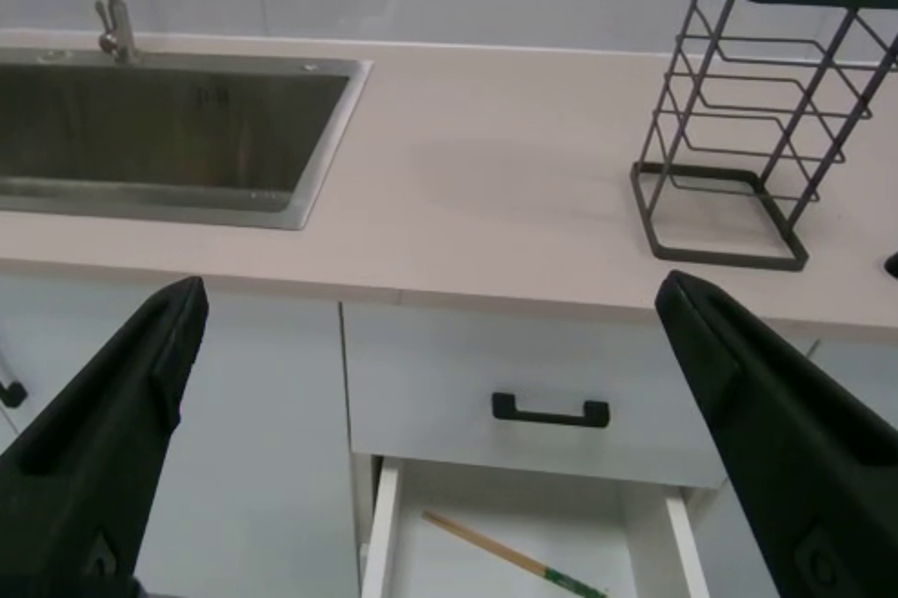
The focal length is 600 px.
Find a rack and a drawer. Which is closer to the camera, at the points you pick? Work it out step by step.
Rack: pixel (769, 169), depth ≈ 53.1 cm
Drawer: pixel (604, 529), depth ≈ 73.8 cm
Compare the depths: 53.1 < 73.8
Closer: rack
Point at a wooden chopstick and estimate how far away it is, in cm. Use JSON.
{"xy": [446, 524], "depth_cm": 73.9}
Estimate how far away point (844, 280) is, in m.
0.464
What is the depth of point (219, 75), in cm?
80.4
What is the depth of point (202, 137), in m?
0.856
